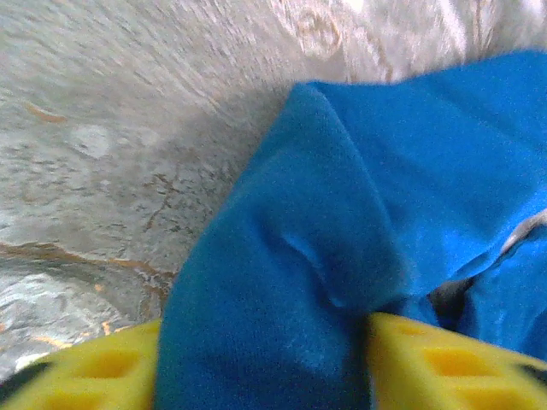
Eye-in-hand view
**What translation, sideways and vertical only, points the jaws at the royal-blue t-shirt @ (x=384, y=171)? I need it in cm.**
right by 4.2 centimeters / up by 2.5 centimeters

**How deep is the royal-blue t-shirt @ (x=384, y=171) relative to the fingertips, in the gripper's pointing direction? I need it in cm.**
6.3 centimeters

